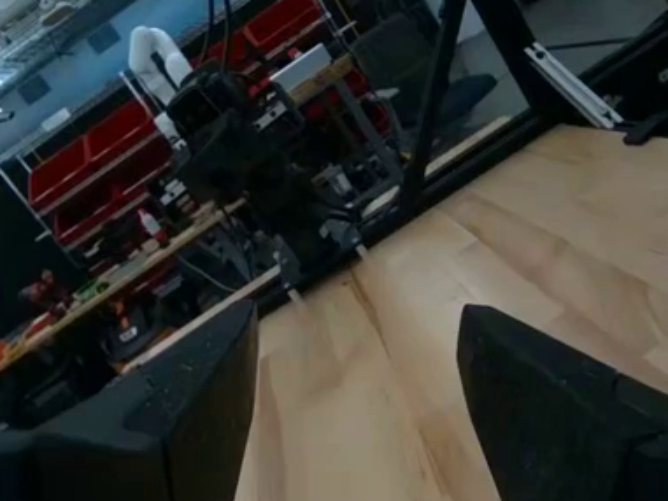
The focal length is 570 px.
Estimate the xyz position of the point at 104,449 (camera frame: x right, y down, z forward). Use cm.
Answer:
(-2.0, 1.8, 5.0)

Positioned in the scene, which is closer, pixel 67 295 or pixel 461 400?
pixel 461 400

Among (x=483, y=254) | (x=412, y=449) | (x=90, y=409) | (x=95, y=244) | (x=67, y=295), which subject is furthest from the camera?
(x=95, y=244)

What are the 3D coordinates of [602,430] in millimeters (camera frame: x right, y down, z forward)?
(30, 20, 64)

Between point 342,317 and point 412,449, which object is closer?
point 412,449

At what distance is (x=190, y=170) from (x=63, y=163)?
3713 millimetres

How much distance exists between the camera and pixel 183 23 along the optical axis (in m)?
4.85

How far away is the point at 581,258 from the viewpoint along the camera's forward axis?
1.507 ft

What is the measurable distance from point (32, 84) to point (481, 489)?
535.4 cm

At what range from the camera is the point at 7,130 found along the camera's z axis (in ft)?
15.46

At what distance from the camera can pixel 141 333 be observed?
2896mm

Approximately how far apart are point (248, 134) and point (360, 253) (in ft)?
0.83

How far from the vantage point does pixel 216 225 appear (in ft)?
10.26

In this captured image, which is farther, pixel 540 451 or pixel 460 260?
pixel 460 260

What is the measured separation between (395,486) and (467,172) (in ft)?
1.56

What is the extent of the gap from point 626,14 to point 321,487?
3918 millimetres

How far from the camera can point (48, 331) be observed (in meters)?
2.90

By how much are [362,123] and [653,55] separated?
1.99 meters

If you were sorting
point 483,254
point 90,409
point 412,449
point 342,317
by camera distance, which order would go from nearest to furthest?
point 90,409 → point 412,449 → point 483,254 → point 342,317

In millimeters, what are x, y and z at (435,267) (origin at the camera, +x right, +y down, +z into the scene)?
(106, 17, 599)

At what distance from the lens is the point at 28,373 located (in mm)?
3069

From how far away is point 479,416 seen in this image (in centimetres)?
9.7

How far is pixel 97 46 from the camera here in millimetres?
4758
